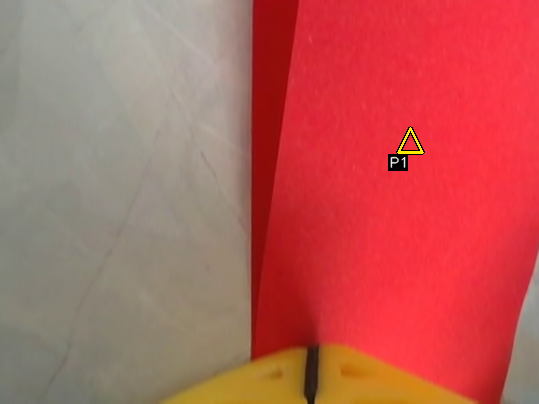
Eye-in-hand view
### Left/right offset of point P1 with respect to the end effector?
2.0 centimetres to the right

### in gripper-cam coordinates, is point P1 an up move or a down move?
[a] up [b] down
a

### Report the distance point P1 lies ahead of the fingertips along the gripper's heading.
2.0 centimetres

